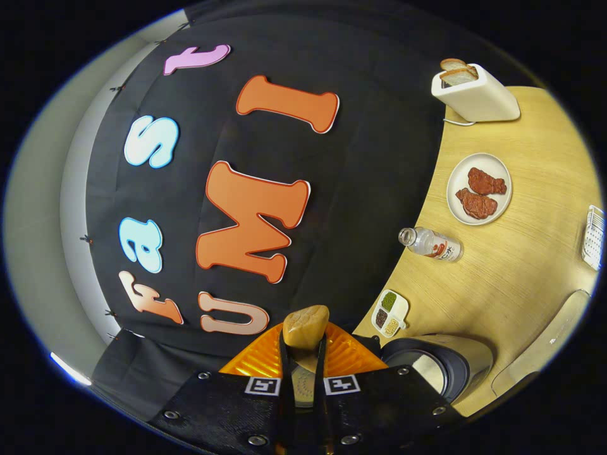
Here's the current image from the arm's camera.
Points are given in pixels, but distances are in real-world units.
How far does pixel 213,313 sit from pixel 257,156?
roughly 69.9 centimetres

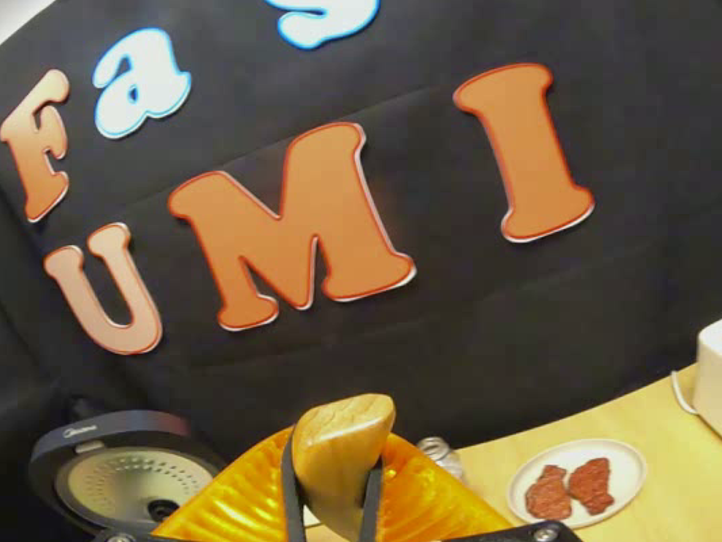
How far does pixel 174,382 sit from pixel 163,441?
roughly 56.8 centimetres

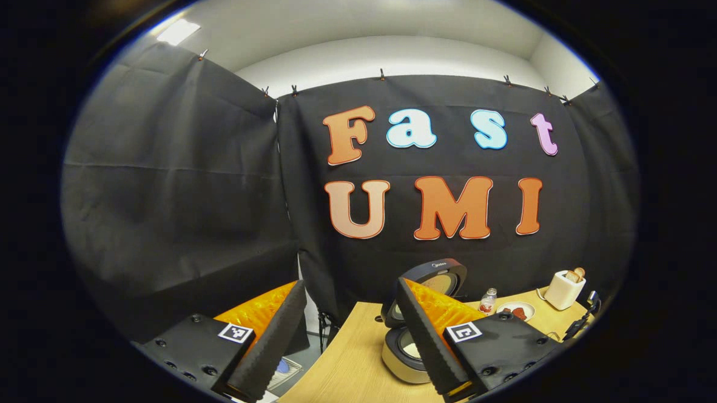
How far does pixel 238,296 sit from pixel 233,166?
roughly 60.0 centimetres

